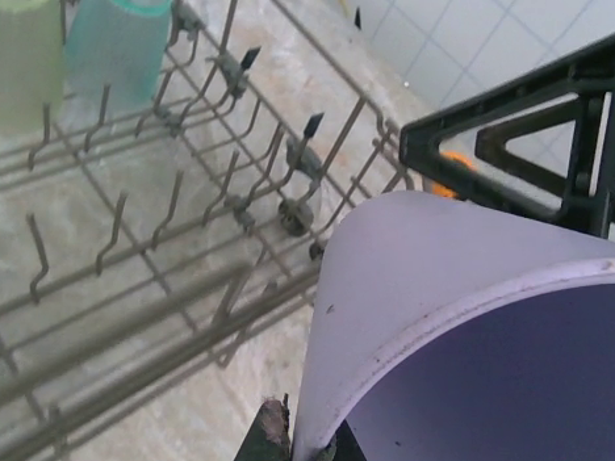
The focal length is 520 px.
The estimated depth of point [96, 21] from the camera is 37 centimeters.
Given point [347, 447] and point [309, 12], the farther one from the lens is point [309, 12].
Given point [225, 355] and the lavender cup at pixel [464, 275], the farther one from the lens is point [225, 355].
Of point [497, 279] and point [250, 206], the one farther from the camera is point [250, 206].
